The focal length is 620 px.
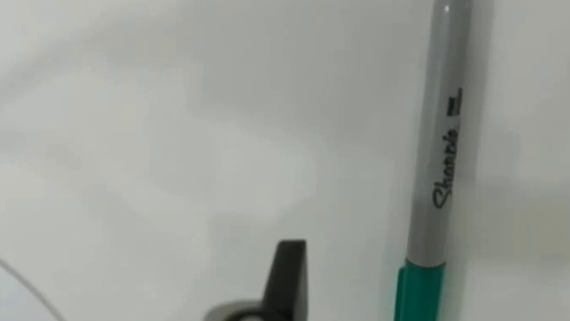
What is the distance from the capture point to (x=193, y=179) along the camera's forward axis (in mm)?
195

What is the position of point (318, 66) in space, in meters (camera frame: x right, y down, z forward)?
(0.010, -0.027, 0.180)

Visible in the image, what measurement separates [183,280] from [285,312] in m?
0.090

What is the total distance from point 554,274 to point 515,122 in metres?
0.056

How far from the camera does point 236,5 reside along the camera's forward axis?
0.176 meters

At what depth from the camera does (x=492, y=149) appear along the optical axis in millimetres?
185

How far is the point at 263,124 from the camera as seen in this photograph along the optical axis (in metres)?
0.187

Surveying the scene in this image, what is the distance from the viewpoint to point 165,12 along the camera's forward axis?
179mm

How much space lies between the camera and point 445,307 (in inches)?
8.06

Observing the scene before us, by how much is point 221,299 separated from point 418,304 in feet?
0.216

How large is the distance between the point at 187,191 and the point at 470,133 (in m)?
0.089

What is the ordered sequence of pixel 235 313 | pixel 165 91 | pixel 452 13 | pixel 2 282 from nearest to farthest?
1. pixel 235 313
2. pixel 452 13
3. pixel 165 91
4. pixel 2 282

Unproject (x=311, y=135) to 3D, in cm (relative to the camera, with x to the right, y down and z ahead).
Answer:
(0.8, -0.8, 18.7)

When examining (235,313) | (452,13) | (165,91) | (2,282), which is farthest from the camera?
(2,282)

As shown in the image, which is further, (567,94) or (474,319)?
(474,319)

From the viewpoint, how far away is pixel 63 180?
0.198m

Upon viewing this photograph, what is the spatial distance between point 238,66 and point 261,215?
4.7cm

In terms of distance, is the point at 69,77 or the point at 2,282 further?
the point at 2,282

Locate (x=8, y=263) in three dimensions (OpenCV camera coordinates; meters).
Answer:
(-0.088, 0.034, 0.210)

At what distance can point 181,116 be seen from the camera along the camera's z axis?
0.189 meters

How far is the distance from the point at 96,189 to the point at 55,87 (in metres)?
0.033

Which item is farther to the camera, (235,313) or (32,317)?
(32,317)

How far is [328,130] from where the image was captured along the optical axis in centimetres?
18.7
